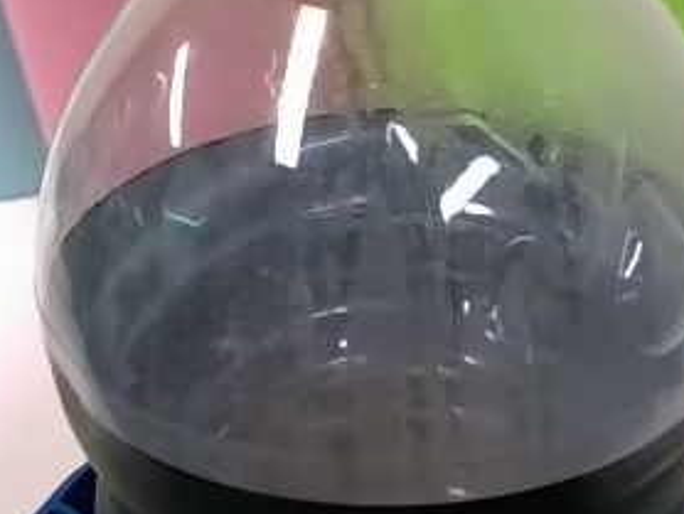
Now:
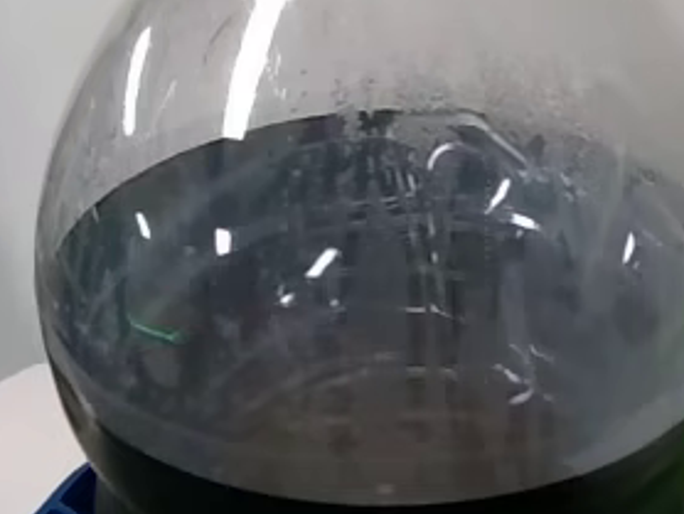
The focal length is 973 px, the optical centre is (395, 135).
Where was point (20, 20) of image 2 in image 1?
out of view
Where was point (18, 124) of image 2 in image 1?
out of view
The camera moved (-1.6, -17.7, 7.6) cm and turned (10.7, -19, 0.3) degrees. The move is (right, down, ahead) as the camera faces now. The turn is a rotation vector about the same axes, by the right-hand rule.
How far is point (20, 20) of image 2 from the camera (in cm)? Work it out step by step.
Match in image 1: out of view, so can't triangulate
Estimated depth ≈ 83.3 cm
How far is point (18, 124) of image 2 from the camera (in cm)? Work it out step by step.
Match in image 1: out of view, so can't triangulate
Estimated depth ≈ 90.9 cm
